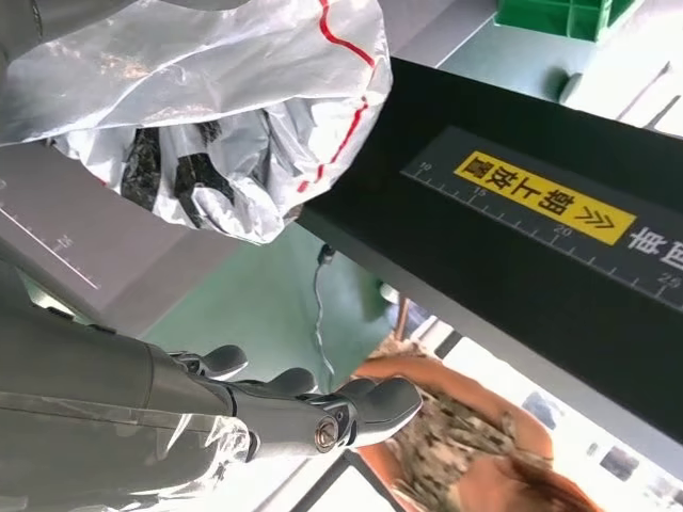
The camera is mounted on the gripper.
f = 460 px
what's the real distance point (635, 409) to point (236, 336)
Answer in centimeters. Roughly 31.0 centimeters in a straight line.
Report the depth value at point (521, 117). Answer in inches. Estimated at 11.0 inches.
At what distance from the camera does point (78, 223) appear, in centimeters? The depth is 22.4 centimeters.
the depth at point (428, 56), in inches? Point (428, 56) sits about 15.3 inches away.
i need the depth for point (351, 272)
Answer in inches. 19.1 inches or so.
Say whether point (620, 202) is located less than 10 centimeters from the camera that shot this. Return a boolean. false
